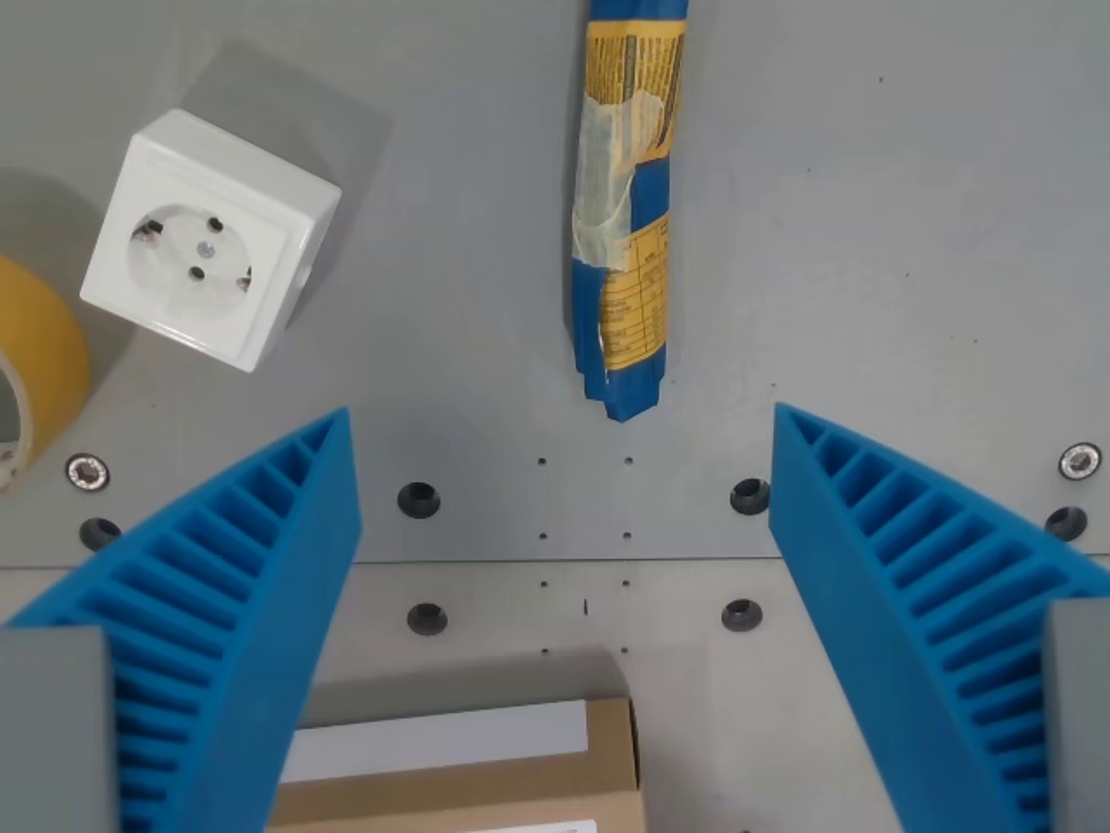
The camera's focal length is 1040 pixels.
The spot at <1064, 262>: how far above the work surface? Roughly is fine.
~0cm.
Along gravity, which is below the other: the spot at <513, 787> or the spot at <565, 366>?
The spot at <565, 366>.
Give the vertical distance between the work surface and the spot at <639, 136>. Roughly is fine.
~3cm.
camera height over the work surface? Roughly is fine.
~39cm.
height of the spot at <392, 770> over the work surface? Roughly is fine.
~4cm.
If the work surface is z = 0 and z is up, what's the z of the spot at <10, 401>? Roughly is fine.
~4cm.
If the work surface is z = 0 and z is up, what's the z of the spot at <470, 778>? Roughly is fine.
~5cm.
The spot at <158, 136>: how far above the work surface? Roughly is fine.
~4cm.
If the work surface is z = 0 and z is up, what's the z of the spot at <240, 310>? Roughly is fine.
~5cm.
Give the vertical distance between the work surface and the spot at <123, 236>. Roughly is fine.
~5cm.
